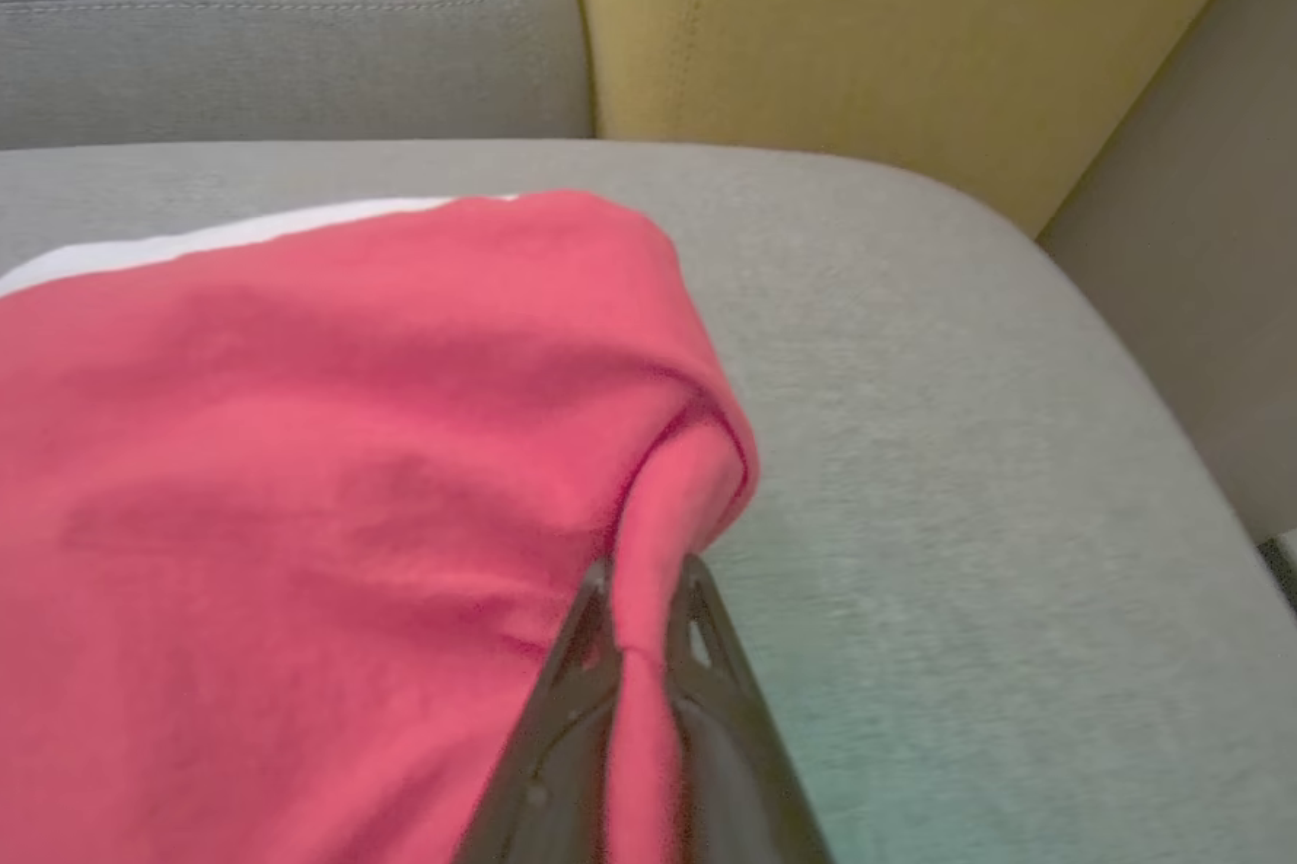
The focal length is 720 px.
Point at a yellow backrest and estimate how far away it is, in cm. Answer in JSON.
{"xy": [870, 38], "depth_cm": 33.6}
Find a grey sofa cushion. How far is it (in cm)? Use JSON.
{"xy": [984, 519], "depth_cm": 18.7}
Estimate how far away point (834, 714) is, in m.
0.151
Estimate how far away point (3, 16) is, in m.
0.318
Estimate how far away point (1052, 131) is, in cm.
39.6
